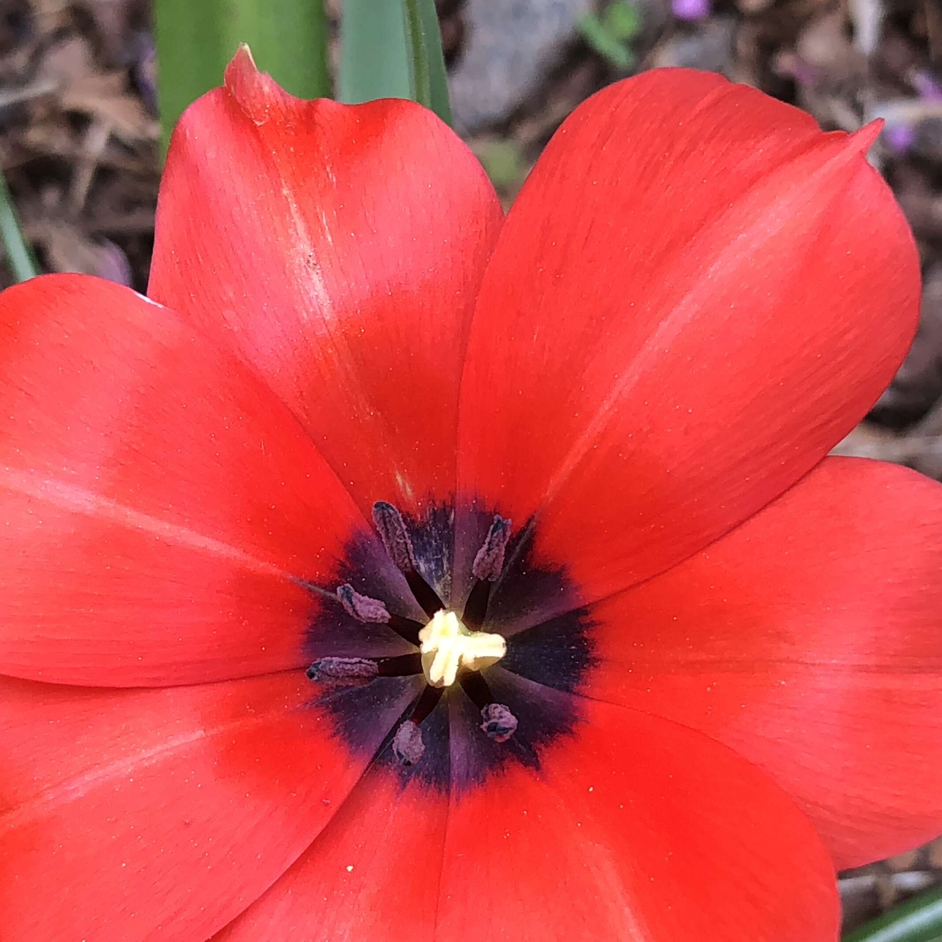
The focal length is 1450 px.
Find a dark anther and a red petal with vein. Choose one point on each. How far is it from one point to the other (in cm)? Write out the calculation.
Dark anther: pixel (403, 555), depth ≈ 14.1 cm
Red petal with vein: pixel (862, 656), depth ≈ 12.4 cm
Gap in the image plane ≈ 4.1 cm
Depth gap = 14.1 − 12.4 = 1.7 cm
Distance = √(gap in the image plane² + depth gap²) = √(4.1² + 1.7²) = 4.4 cm
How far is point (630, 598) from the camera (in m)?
0.135
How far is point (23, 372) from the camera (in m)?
0.124
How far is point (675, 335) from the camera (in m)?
0.124
